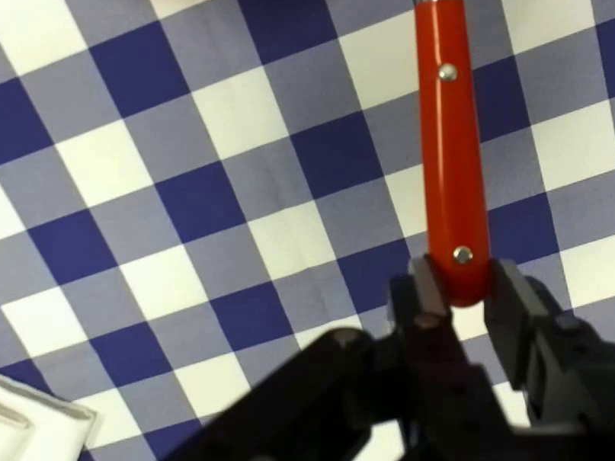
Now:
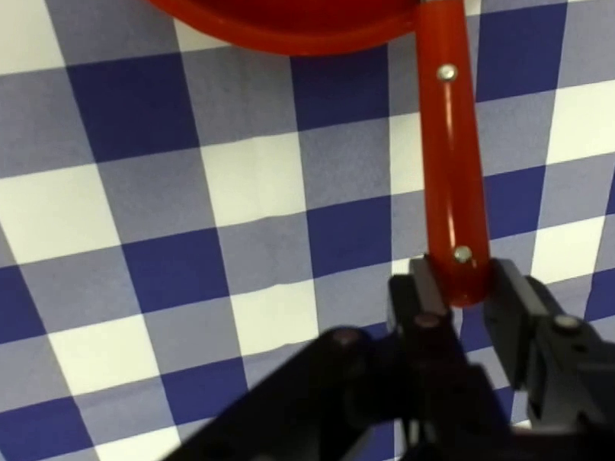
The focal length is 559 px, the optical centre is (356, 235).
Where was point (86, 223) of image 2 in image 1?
[126, 169]
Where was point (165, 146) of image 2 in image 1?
[167, 96]
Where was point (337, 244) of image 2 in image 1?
[327, 164]
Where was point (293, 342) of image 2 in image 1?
[312, 265]
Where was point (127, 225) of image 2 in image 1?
[155, 167]
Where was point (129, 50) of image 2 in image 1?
[126, 25]
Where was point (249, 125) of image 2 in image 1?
[224, 67]
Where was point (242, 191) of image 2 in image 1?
[233, 125]
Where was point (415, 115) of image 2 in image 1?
[362, 30]
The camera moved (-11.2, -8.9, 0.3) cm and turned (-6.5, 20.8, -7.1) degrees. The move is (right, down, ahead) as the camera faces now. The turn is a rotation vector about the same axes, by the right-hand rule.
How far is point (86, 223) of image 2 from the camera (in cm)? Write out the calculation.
Match in image 1: (126, 169)
Lens distortion: small
With the camera's turn undone = (126, 169) rotated by (6.5, -20.8, 7.1) degrees = (-161, 24)
Parallax in x = -161 - 86 = -247 px
Pixels from centre = -161 - 356 = -517 px
Depth = (focal length × move right - pixels from centre × move ahead) / parallax = (559 × (-11.2) - (-517) × 0.3) / (-247) = (-6260.8 - (-155.1)) / (-247) = -6105.7 / (-247) = 24.7 cm
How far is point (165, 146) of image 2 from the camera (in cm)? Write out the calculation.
Match in image 1: (167, 96)
Lens distortion: small
With the camera's turn undone = (167, 96) rotated by (6.5, -20.8, 7.1) degrees = (-89, -58)
Parallax in x = -89 - 165 = -254 px
Pixels from centre = -89 - 356 = -445 px
Depth = (focal length × move right - pixels from centre × move ahead) / parallax = (559 × (-11.2) - (-445) × 0.3) / (-254) = (-6260.8 - (-133.5)) / (-254) = -6127.3 / (-254) = 24.1 cm
